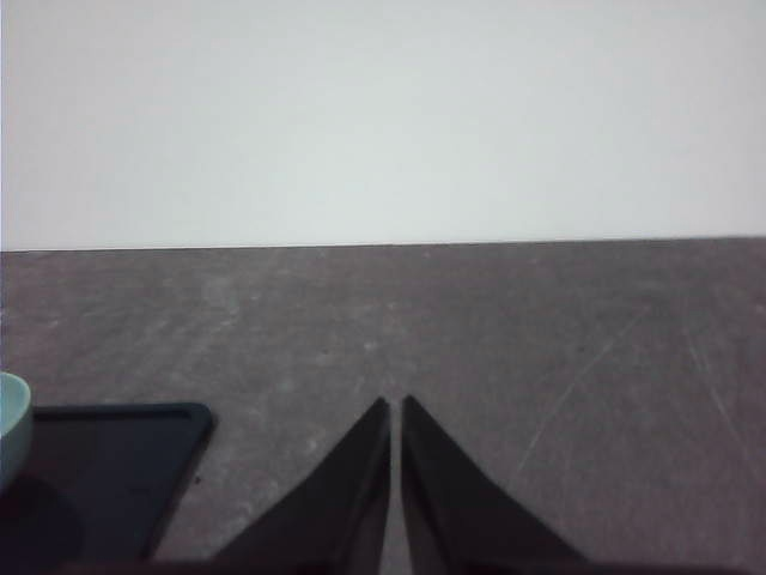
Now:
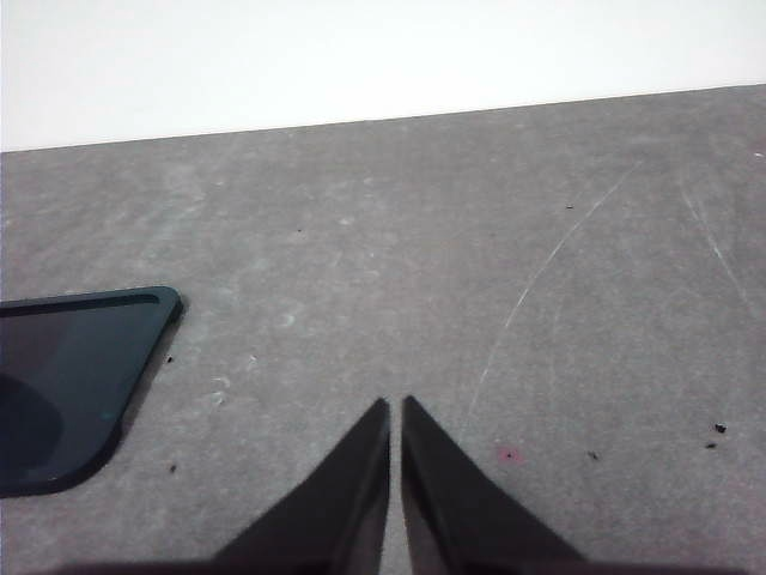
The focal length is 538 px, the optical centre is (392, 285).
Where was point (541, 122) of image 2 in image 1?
[554, 259]
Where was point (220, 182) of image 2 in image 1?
[255, 297]
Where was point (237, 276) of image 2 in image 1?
[265, 395]
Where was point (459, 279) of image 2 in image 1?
[474, 416]
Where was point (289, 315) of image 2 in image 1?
[311, 441]
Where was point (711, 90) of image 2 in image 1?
[715, 238]
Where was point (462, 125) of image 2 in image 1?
[481, 256]
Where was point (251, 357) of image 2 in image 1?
[274, 484]
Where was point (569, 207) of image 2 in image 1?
[580, 349]
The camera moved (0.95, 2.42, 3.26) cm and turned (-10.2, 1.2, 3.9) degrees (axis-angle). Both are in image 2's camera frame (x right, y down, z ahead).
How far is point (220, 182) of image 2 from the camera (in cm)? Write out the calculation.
Same point in image 1: (255, 297)
Lens distortion: small
Corrected for the turn = (255, 297) rotated by (10.2, -1.2, -3.9) degrees = (239, 210)
Parallax in y = 210 − 182 = 28 px
Pixels from centre = 210 − 285 = -75 px
Depth = (focal length × move down − pixels from centre × move ahead) ÷ parallax = (538 × 2.42 − (-75) × 3.26) ÷ 28 = (1301.96 − (-244.5)) ÷ 28 = 1546.46 ÷ 28 = 55.2 cm
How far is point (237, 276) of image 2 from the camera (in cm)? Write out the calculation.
Same point in image 1: (265, 395)
Lens distortion: small
Corrected for the turn = (265, 395) rotated by (10.2, -1.2, -3.9) degrees = (260, 307)
Parallax in y = 307 − 276 = 31 px
Pixels from centre = 307 − 285 = 22 px
Depth = (focal length × move down − pixels from centre × move ahead) ÷ parallax = (538 × 2.42 − 22 × 3.26) ÷ 31 = (1301.96 − 71.72) ÷ 31 = 1230.24 ÷ 31 = 39.7 cm
